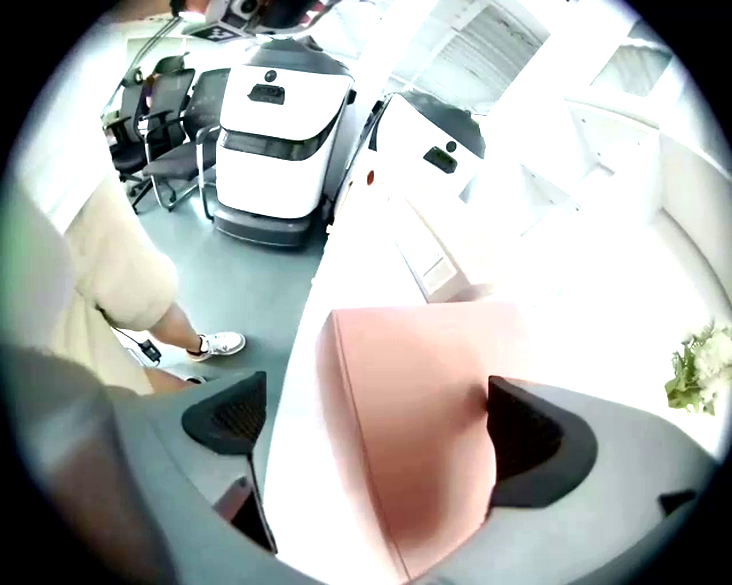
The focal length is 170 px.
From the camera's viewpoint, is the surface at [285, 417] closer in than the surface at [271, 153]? Yep
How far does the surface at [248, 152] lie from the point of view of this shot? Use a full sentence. Seen from the camera, the surface at [248, 152] lies at a depth of 22.2 in.
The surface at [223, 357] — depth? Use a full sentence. The camera's distance to the surface at [223, 357] comes out to 25.5 in.
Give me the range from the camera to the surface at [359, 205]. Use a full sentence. Relative to the camera, the surface at [359, 205] sits at a depth of 10.1 in.
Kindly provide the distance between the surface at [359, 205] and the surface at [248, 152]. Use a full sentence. The estimated distance from the surface at [248, 152] to the surface at [359, 205] is 31.2 in.
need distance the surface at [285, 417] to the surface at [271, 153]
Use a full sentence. The surface at [285, 417] and the surface at [271, 153] sit about 37.5 in from each other.
